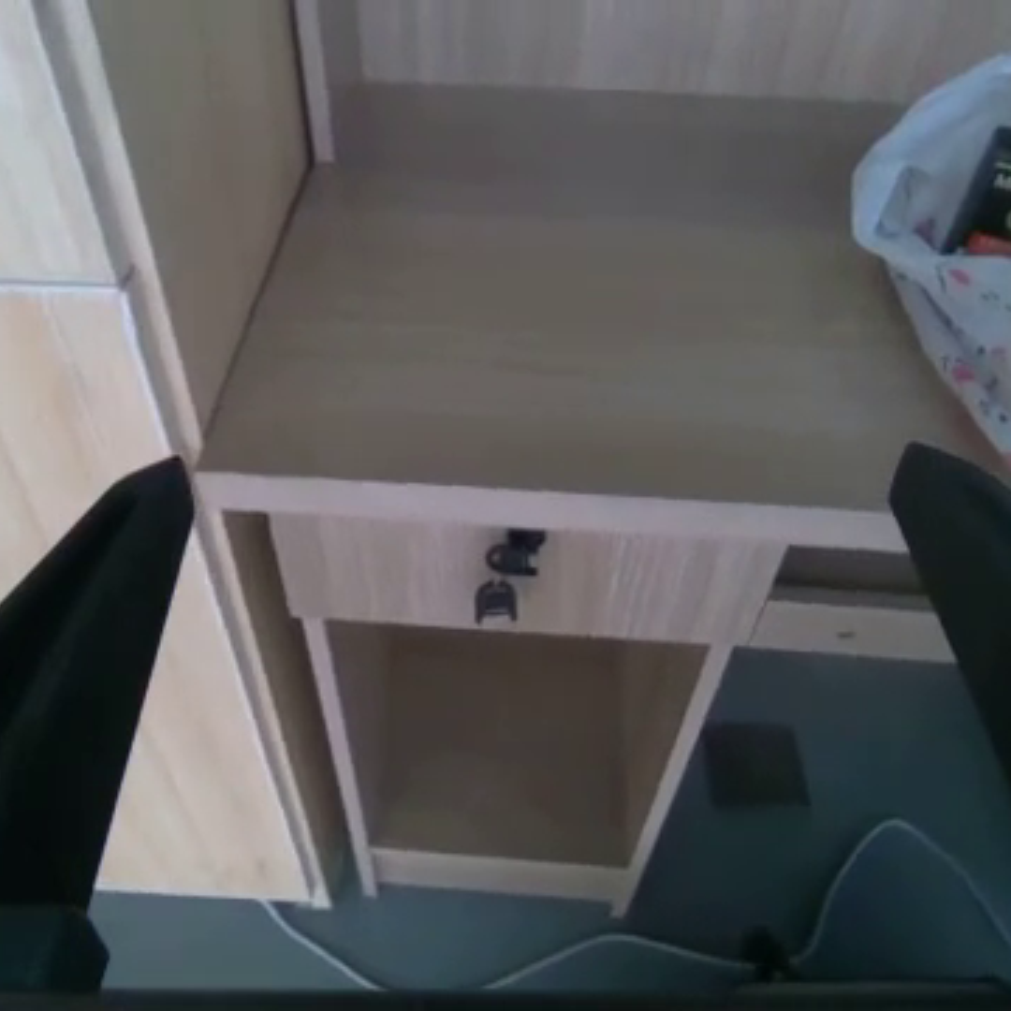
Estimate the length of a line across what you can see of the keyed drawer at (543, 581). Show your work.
Physical size ≈ 28.3 cm
Endpoints: (282, 566), (767, 595)
Apparent size = √((767 - 282)² + (595 - 566)²) = 486 px
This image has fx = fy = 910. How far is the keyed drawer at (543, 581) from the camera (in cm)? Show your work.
Depth = focal length × physical size / apparent size = 910 × 28.3 / 486 = 53.0 cm
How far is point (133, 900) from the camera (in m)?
1.063
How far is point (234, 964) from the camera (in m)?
1.012
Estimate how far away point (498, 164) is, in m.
0.658
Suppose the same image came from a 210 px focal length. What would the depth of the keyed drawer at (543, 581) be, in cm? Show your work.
Depth = focal length × physical size / apparent size = 210 × 28.3 / 486 = 12.2 cm
